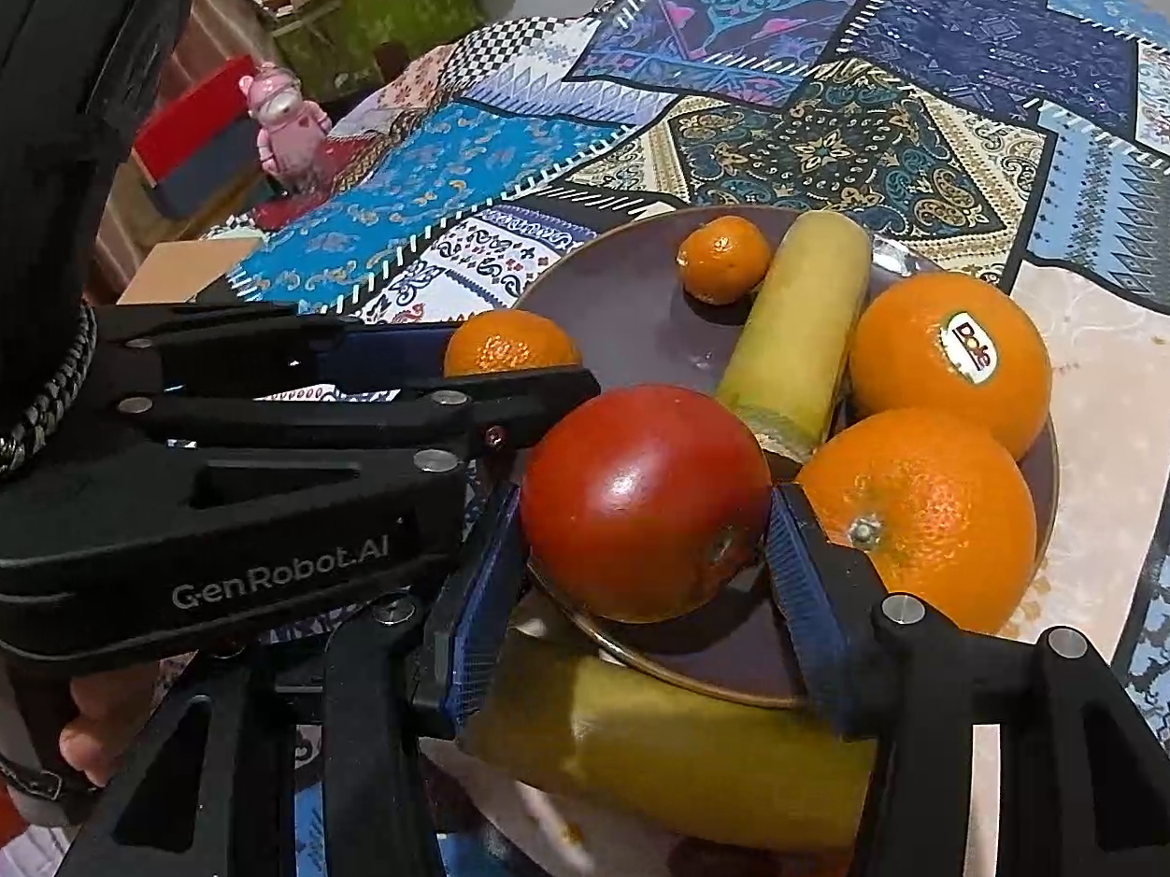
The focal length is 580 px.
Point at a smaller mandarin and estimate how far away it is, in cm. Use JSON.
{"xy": [721, 260], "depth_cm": 19.9}
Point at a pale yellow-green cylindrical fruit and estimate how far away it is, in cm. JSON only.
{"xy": [800, 328], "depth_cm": 17.0}
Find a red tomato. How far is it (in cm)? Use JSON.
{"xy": [646, 516], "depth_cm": 9.3}
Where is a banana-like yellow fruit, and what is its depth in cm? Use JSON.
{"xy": [686, 758], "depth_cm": 10.2}
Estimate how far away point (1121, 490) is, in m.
0.141
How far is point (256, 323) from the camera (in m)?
0.125
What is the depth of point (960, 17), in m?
0.319
